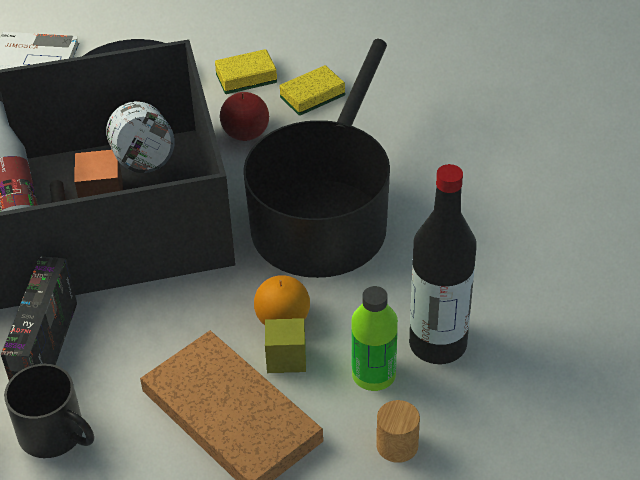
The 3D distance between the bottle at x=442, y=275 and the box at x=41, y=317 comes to 0.50 metres.
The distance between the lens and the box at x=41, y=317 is 1.60 metres.
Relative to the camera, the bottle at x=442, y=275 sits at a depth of 1.53 metres.
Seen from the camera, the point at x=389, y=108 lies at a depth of 2.01 metres.
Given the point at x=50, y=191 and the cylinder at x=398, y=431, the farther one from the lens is the point at x=50, y=191.
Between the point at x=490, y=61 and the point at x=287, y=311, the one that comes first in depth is the point at x=287, y=311.
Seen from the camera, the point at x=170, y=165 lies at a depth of 1.92 metres.
